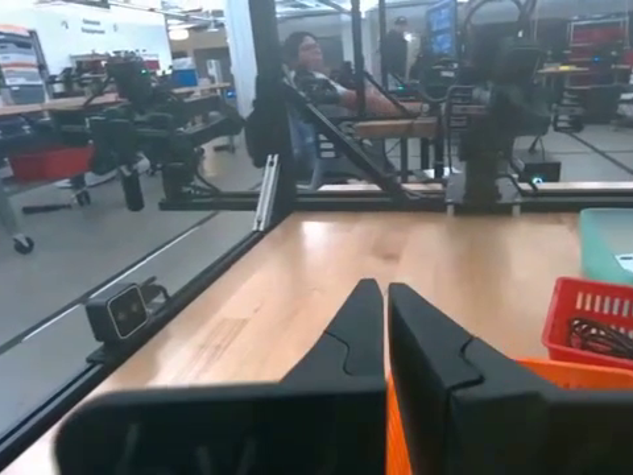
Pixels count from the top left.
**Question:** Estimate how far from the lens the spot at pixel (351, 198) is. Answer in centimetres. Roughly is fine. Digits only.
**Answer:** 80

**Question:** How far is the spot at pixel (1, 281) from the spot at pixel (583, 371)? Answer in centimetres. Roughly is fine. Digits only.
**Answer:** 291

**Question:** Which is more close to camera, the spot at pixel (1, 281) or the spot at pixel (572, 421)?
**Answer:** spot at pixel (572, 421)

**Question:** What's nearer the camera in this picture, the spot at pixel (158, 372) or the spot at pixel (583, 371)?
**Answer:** spot at pixel (583, 371)

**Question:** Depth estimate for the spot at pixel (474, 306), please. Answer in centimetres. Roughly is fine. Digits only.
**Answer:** 44

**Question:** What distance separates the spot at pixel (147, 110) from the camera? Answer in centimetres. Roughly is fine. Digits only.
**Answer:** 81

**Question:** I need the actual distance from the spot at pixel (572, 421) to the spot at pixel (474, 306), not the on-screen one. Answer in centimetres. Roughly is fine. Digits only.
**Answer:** 44

